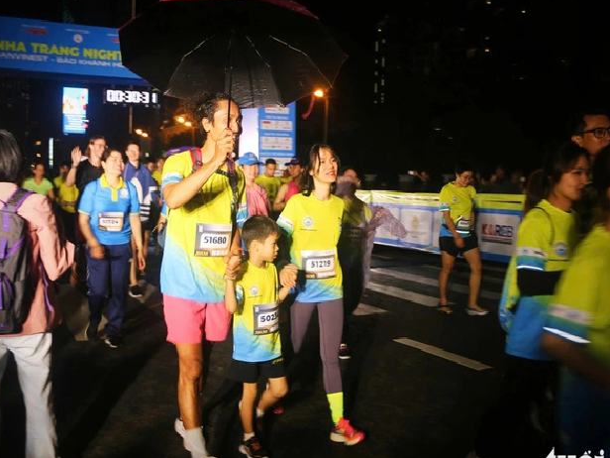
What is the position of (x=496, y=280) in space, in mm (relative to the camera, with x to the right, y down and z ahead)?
(3493, 929, 10825)

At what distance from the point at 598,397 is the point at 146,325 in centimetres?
605

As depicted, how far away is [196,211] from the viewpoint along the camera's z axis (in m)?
3.53

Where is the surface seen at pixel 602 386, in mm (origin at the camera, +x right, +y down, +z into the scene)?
(1050, 554, 2108)

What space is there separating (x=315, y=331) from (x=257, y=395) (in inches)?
115

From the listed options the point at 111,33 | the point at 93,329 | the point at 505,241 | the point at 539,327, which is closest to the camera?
the point at 539,327

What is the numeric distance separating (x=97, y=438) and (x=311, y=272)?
75.6 inches

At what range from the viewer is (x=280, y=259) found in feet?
14.1

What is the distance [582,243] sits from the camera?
2372 mm

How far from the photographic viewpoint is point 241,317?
3850mm

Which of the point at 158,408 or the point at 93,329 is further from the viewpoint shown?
the point at 93,329

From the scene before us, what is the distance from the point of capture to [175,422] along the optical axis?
4.25 metres

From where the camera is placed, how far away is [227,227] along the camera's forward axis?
364 cm

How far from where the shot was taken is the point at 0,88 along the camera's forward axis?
135 ft

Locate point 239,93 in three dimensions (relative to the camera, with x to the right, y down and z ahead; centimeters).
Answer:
(-44, -91, 394)

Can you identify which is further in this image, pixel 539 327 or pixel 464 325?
pixel 464 325

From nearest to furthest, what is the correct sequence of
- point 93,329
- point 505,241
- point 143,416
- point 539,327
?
point 539,327
point 143,416
point 93,329
point 505,241

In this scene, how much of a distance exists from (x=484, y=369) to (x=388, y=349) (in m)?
1.09

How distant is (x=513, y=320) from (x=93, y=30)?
14.3m

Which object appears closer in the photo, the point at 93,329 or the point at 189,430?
the point at 189,430

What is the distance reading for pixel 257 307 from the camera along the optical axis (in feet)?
12.7

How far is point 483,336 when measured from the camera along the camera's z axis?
6.97 meters

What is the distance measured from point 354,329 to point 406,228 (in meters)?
8.06
